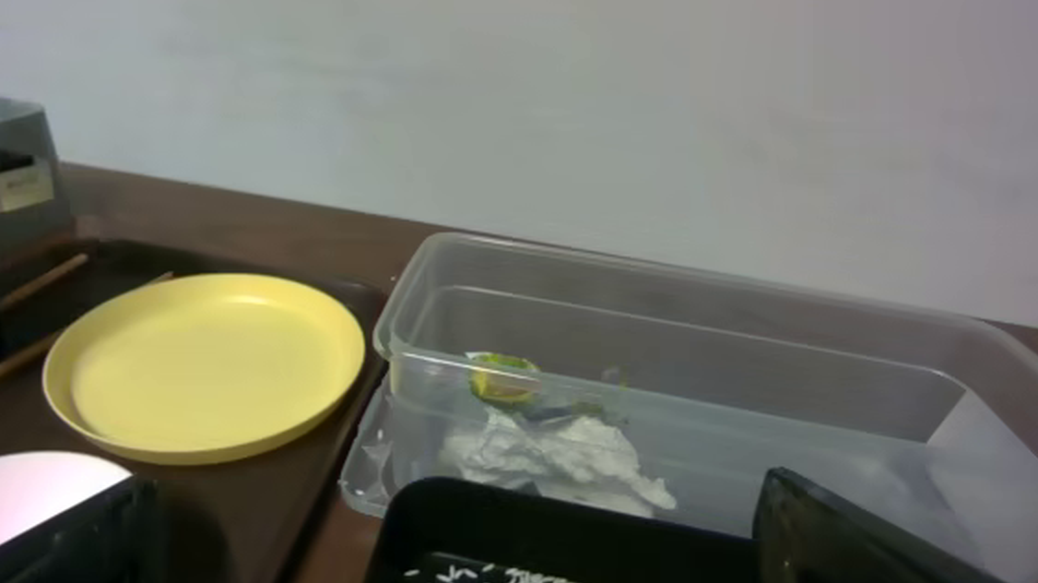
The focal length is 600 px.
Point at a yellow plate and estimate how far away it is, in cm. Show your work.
Location: (198, 373)
Edges: (45, 369), (358, 369)
Size in the image = 358 - 45 = 313 px
True size: about 17.9 cm
Depth = focal length * true size / size in the image = 600 * 17.9 / 313 = 34.3 cm
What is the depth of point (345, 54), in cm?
55.9
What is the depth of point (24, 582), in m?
0.069
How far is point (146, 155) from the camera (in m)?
0.656
